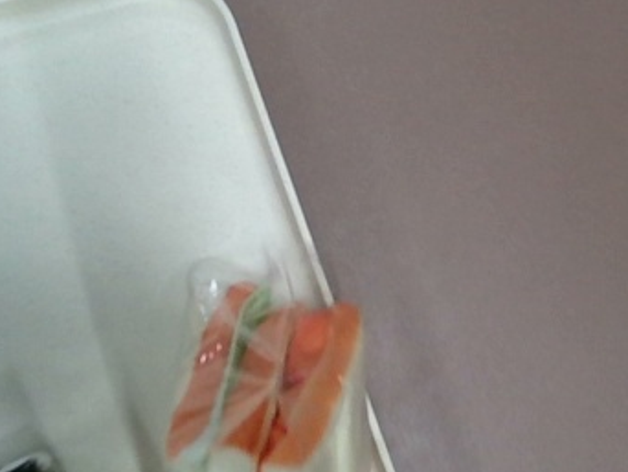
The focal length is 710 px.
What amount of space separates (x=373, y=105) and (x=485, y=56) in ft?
0.180

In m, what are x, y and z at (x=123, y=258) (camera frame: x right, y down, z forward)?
(-0.070, 0.008, 0.269)

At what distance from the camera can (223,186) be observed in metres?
0.277

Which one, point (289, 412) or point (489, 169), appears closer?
point (289, 412)

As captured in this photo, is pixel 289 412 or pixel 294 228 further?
pixel 294 228

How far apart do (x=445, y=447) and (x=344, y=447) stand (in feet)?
0.247

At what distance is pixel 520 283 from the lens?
28.5cm

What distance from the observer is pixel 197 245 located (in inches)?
10.72

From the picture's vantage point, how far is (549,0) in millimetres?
306

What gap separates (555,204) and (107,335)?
0.186 meters

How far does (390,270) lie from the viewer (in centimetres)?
28.1

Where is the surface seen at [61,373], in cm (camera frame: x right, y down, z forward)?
(-9.0, 4.9, 26.0)

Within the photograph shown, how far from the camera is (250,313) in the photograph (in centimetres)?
24.7

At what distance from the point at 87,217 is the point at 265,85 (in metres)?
0.085

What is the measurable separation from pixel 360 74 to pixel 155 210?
9.9 centimetres

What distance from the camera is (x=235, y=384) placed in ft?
0.707

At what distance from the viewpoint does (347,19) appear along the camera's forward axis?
0.295 m

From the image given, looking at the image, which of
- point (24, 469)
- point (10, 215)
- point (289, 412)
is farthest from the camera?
point (10, 215)

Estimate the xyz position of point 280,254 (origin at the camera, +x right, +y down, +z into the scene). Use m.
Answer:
(-0.013, 0.007, 0.275)

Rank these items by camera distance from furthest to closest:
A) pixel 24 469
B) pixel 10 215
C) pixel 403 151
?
1. pixel 403 151
2. pixel 10 215
3. pixel 24 469

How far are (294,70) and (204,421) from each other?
0.484 feet

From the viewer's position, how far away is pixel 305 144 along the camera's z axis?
0.936 feet

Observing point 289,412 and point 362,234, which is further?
point 362,234
